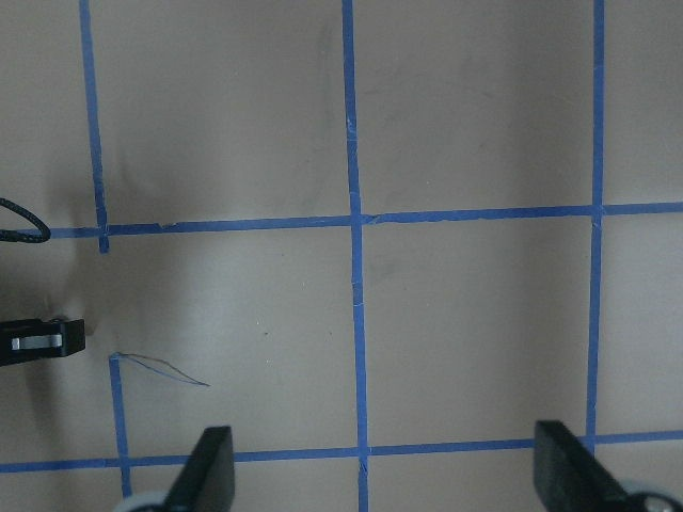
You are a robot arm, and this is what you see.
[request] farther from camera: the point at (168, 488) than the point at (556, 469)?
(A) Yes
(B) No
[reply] A
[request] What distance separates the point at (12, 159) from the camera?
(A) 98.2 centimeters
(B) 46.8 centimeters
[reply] B
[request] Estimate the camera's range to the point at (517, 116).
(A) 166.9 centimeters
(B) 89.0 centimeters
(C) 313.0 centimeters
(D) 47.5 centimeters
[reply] D
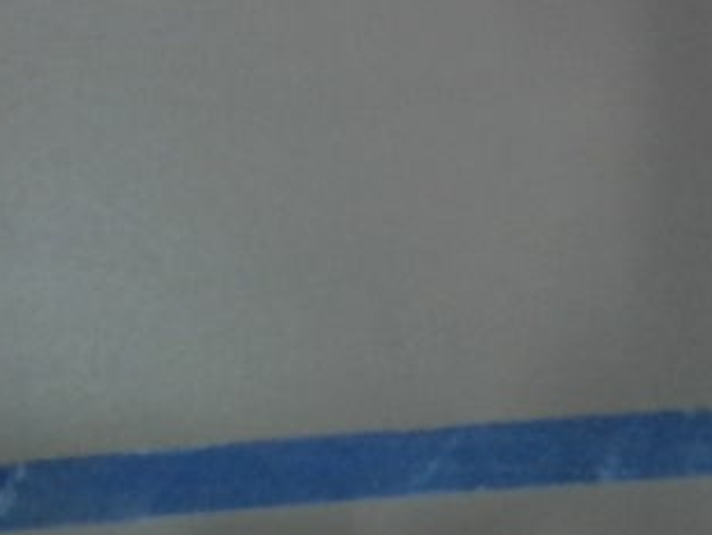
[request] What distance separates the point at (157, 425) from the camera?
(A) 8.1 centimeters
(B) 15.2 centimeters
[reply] B
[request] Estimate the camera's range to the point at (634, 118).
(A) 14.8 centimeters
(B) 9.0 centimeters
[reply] A
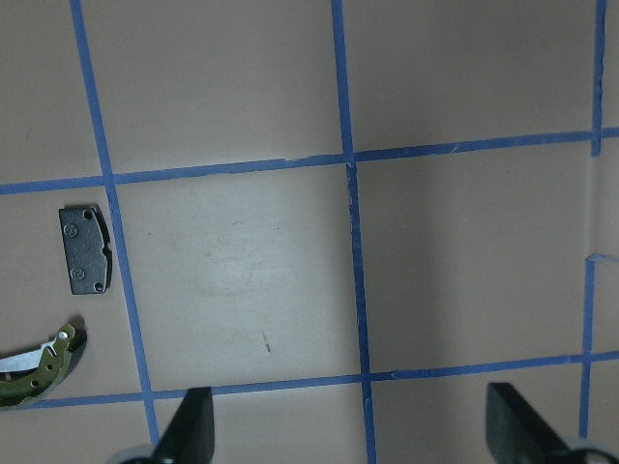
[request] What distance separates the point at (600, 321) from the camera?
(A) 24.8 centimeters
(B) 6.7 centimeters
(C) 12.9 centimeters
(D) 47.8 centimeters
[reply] D
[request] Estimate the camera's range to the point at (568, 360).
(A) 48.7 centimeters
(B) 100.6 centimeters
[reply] A
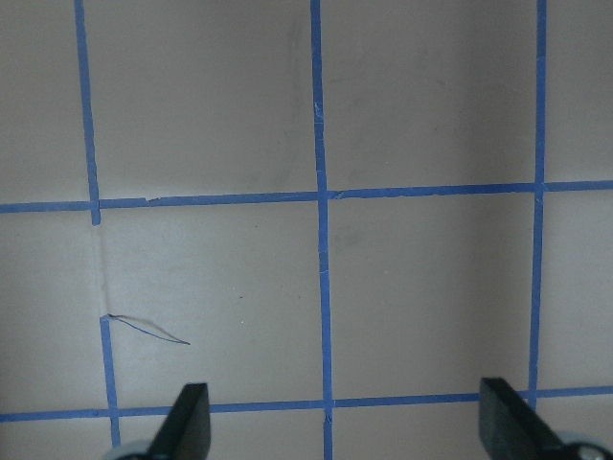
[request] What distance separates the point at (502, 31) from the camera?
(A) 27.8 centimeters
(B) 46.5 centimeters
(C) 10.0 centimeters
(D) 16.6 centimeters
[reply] B
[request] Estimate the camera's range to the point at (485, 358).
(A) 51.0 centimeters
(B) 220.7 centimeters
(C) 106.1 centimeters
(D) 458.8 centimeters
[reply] A
